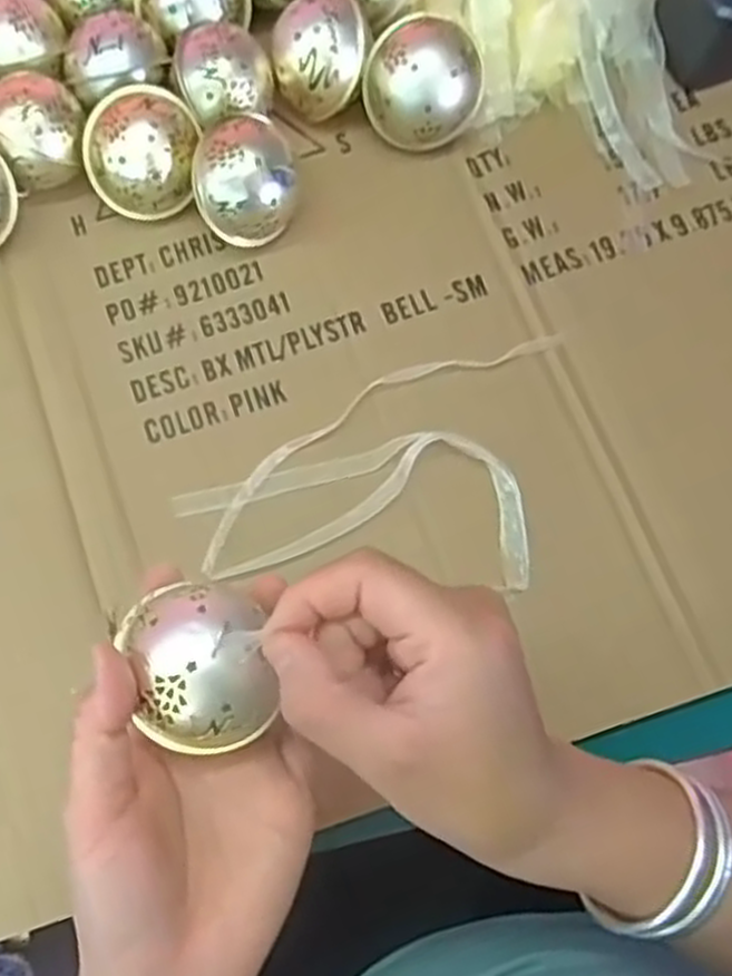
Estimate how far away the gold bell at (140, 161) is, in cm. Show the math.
Edges: (140, 84), (140, 222)
Real size ≈ 7.1 cm
Size in the image = 222 - 84 = 138 px
Focal length ≈ 890 px
Distance from the camera = focal length · real size / size in the image = 890 · 7.1 / 138 = 45.8 cm
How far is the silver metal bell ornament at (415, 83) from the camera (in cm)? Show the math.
Edges: (422, 12), (422, 153)
Real size ≈ 7.3 cm
Size in the image = 153 - 12 = 141 px
Distance from the camera = focal length · real size / size in the image = 890 · 7.3 / 141 = 46.1 cm
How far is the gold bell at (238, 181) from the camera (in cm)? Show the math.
Edges: (244, 113), (244, 249)
Real size ≈ 6.8 cm
Size in the image = 249 - 113 = 136 px
Distance from the camera = focal length · real size / size in the image = 890 · 6.8 / 136 = 44.5 cm
